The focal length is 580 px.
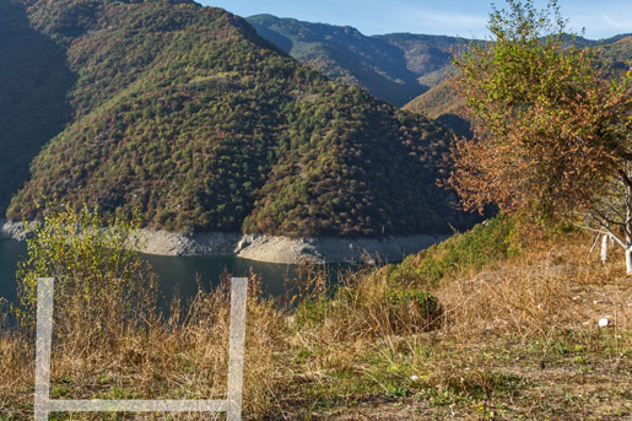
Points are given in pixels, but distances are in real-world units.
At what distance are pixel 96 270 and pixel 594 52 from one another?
11502mm

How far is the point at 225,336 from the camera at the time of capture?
5.63 m

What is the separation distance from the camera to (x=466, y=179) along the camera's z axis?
29.5ft

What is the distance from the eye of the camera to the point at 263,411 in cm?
444

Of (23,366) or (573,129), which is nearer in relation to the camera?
(23,366)

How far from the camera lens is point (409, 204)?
80974 mm

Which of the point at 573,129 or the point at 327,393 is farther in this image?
the point at 573,129

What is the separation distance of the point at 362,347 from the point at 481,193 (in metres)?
3.25

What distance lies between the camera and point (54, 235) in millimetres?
14607

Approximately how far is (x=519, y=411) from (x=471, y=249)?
20.8 metres

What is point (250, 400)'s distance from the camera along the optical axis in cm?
445

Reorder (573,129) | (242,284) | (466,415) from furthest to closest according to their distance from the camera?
(573,129) > (242,284) > (466,415)

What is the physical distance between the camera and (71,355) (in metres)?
5.49

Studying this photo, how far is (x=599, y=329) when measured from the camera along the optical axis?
7.32 m

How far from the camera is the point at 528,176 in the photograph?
7339 millimetres

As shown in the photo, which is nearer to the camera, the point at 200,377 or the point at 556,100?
the point at 200,377

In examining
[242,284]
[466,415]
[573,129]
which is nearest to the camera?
[466,415]

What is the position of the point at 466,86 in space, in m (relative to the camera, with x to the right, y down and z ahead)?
(2.18, -1.79, 9.03)

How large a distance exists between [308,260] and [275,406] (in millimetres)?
3088

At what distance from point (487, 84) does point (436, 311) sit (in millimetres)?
3234

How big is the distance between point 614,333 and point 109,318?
19.3ft

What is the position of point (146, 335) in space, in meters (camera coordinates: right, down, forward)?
(-1.87, 1.39, 6.13)

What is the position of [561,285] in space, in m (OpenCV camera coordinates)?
(4.33, 1.38, 10.81)
